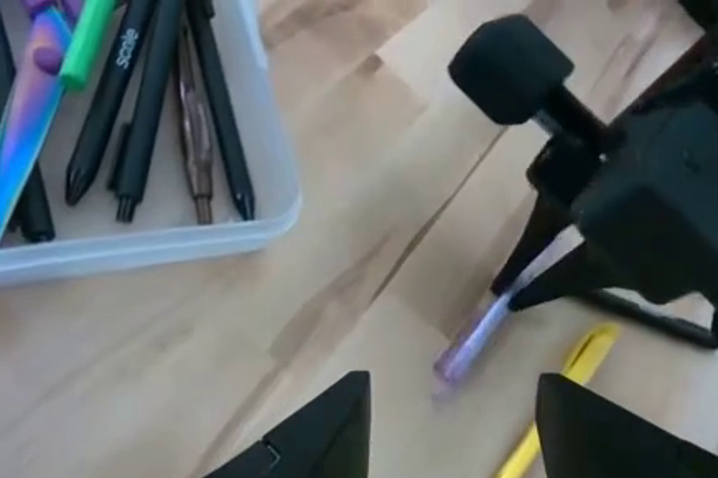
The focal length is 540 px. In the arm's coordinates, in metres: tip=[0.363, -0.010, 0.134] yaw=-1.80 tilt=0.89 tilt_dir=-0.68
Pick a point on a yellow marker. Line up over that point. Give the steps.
Yellow marker: pixel (590, 351)
Spot straight below the gripper: (281, 466)
Offset right in the picture ≈ 0.162 m
Offset up in the picture ≈ 0.069 m
Picture right, in the arm's axes = (cos(yaw), sin(yaw)) = (cos(-1.80), sin(-1.80)) = (-0.227, -0.974)
Picture up, in the arm's axes = (-sin(yaw), cos(yaw)) = (0.974, -0.227)
Move = offset right * picture right + offset up * picture up = 0.162 * (-0.227, -0.974) + 0.069 * (0.974, -0.227) = (0.030, -0.173) m
Goal = tip + move = (0.363, -0.010) + (0.030, -0.173) = (0.393, -0.183) m
Length of the move = sqrt(0.030^2 + (-0.173)^2) = 0.176 m
Lined up to begin with (within 0.02 m)? 0.176 >= 0.02, so no
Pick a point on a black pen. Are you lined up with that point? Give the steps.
Black pen: pixel (89, 154)
Spot straight below the gripper: (281, 466)
Offset right in the picture ≈ -0.091 m
Offset up in the picture ≈ 0.109 m
Picture right, in the arm's axes = (cos(yaw), sin(yaw)) = (cos(-1.80), sin(-1.80)) = (-0.227, -0.974)
Picture up, in the arm's axes = (-sin(yaw), cos(yaw)) = (0.974, -0.227)
Move = offset right * picture right + offset up * picture up = -0.091 * (-0.227, -0.974) + 0.109 * (0.974, -0.227) = (0.127, 0.064) m
Goal = tip + move = (0.363, -0.010) + (0.127, 0.064) = (0.490, 0.054) m
Length of the move = sqrt(0.127^2 + 0.064^2) = 0.142 m
Lined up (within 0.02 m)? 0.142 >= 0.02, so no
